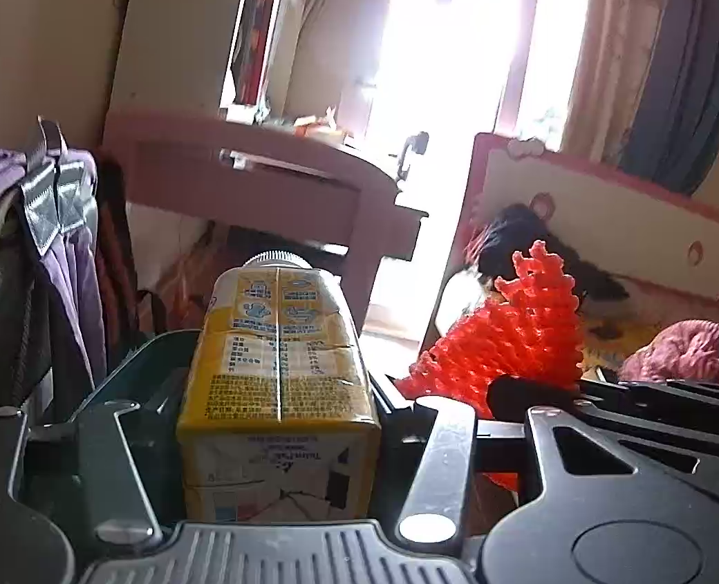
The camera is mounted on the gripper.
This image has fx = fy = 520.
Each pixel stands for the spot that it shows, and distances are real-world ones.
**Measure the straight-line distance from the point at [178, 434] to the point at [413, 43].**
roughly 2.15 m

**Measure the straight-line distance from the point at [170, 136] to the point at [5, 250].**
roughly 0.55 m

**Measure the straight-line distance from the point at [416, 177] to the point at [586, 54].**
roughly 0.93 m

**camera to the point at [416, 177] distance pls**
roughly 2.08 m

